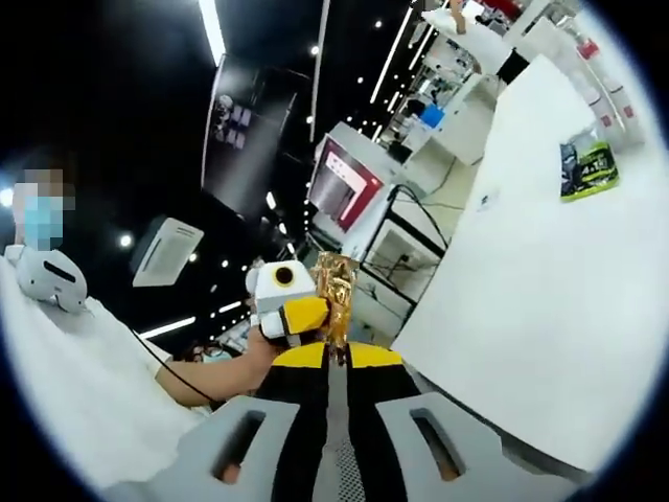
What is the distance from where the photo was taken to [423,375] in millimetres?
280

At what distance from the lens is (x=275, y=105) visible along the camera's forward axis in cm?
52.5

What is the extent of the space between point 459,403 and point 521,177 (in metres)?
0.420

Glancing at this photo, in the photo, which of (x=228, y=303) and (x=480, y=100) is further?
(x=228, y=303)

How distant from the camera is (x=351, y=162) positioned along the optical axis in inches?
23.45

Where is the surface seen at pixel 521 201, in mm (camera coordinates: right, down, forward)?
(333, -82, 289)

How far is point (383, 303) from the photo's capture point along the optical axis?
5.761 ft

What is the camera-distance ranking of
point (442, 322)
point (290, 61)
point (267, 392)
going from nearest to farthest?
point (267, 392), point (442, 322), point (290, 61)

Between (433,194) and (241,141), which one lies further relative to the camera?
(433,194)

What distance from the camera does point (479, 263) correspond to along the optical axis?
33.3cm

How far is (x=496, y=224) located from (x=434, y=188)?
3.521m

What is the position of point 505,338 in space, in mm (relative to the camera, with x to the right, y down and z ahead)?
(200, 108, 188)

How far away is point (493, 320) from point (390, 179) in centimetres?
437.1

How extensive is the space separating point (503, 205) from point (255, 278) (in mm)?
460

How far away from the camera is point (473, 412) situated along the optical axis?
153 mm

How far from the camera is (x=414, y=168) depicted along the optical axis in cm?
337.7

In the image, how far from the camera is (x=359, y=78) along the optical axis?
380.4 centimetres

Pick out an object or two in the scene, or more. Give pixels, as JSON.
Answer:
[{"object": "green packet", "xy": [585, 167]}, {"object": "gold sachet", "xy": [335, 296]}]
